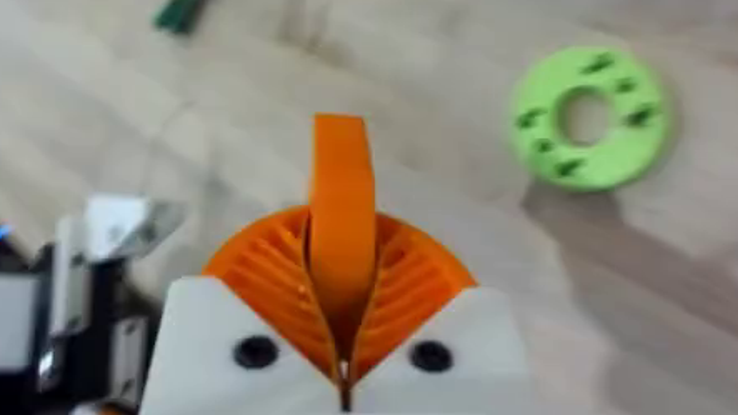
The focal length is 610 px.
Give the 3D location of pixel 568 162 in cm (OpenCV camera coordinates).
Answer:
(12.1, -2.8, 38.0)

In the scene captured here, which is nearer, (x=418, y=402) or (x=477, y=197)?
(x=418, y=402)

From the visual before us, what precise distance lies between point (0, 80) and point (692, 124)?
2.451 feet

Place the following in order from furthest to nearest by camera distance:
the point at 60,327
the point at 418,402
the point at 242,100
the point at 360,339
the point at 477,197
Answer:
the point at 242,100 → the point at 477,197 → the point at 60,327 → the point at 360,339 → the point at 418,402

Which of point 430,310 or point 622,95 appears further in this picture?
point 622,95

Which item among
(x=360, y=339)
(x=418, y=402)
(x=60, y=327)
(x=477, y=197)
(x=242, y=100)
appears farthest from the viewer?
(x=242, y=100)

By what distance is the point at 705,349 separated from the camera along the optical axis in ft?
1.182

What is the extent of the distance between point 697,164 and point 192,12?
43.9 cm

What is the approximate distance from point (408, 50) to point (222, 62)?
0.618ft

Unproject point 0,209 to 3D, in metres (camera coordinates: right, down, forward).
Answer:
(-0.452, 0.002, 0.721)

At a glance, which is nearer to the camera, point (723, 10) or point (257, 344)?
point (257, 344)

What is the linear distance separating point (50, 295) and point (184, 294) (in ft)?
0.831

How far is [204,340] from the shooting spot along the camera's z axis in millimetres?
141

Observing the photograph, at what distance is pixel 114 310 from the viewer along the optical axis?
1.243 ft

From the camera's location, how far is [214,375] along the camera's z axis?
0.433ft

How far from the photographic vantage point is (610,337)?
0.385 meters

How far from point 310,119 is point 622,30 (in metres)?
0.237

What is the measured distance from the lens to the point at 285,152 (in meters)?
0.510

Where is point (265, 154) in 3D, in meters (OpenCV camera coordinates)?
(-0.089, -0.046, 0.520)

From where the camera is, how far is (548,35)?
1.334 feet

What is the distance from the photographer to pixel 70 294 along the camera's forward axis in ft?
1.160

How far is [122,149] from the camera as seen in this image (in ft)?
1.999

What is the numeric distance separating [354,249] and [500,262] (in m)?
0.266
